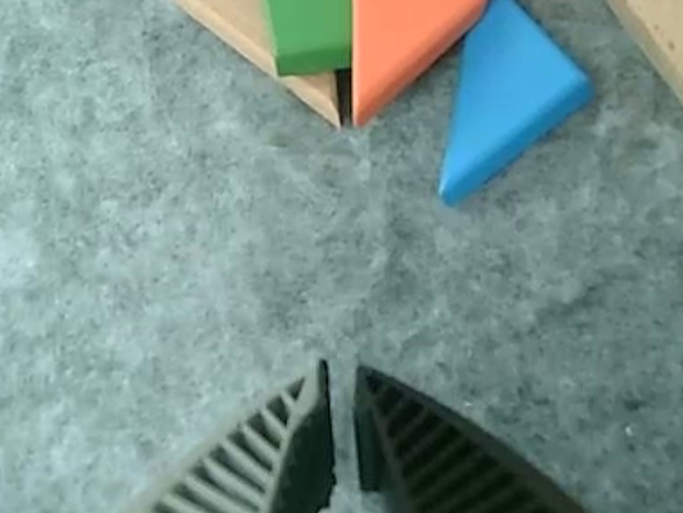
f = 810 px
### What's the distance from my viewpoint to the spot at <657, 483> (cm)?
approx. 12.9 cm

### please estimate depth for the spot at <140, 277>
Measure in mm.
approx. 156 mm

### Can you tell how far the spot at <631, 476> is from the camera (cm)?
approx. 13.0 cm

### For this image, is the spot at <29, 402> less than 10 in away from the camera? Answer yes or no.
yes

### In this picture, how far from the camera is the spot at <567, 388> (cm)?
approx. 13.4 cm

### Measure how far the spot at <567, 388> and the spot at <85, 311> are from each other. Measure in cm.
approx. 9.0 cm

